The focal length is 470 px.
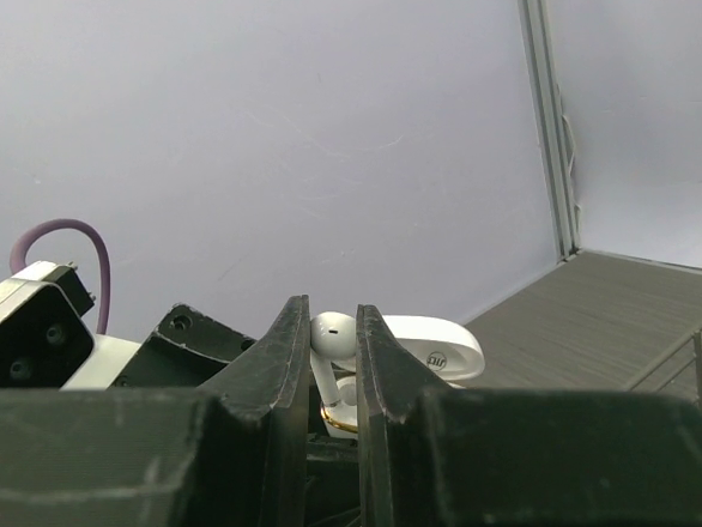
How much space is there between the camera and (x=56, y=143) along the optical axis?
19.85 inches

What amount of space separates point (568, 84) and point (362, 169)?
1.259ft

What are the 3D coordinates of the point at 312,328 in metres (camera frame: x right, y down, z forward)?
(-0.012, 0.020, 0.147)

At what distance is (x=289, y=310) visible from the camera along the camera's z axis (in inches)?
5.29

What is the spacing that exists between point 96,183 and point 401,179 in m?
0.41

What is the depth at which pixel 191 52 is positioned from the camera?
0.55 m

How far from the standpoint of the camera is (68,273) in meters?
0.20

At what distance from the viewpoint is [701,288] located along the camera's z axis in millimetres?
637

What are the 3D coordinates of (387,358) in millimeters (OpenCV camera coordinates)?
(7, 20, 97)

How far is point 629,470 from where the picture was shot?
3.1cm

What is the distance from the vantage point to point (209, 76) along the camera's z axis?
56.0 cm

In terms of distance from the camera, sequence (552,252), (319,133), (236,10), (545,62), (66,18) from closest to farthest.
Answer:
(66,18)
(236,10)
(319,133)
(545,62)
(552,252)

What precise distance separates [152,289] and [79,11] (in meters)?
0.32

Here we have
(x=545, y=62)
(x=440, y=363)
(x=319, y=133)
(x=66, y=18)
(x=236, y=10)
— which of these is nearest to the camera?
(x=440, y=363)

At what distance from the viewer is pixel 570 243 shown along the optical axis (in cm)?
88.6

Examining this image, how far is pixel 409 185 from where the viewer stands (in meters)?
0.72

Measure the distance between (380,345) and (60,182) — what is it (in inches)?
21.17

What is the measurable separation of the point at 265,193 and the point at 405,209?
0.731 feet

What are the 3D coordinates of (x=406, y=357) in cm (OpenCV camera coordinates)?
(1.2, 2.0, 9.9)

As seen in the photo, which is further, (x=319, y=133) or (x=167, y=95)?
(x=319, y=133)

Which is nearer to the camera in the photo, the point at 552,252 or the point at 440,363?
the point at 440,363

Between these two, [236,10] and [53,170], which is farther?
[236,10]

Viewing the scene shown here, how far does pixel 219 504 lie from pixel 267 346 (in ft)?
0.19
